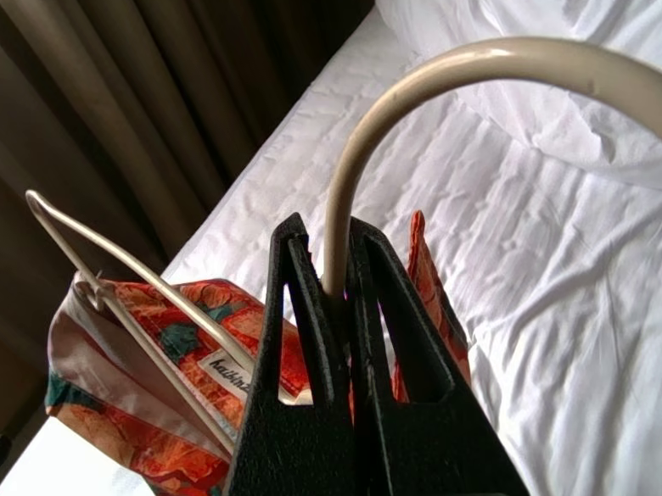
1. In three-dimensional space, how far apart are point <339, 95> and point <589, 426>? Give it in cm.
approximately 74.9 centimeters
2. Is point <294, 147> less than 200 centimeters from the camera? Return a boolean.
true
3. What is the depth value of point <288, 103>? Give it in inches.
approximately 75.2 inches
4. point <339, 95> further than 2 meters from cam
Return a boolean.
false
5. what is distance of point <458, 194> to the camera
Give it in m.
approximately 0.874 meters
